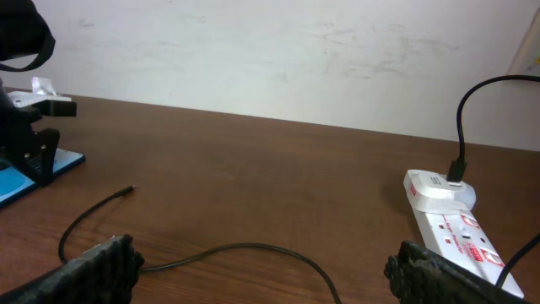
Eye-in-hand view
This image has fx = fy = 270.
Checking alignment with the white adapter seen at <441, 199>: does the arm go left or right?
right

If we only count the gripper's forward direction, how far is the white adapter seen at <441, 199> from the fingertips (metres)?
0.201

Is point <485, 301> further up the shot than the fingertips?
no

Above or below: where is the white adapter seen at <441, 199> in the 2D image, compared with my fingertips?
above

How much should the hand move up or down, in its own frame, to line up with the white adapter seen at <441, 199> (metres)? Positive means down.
0.116

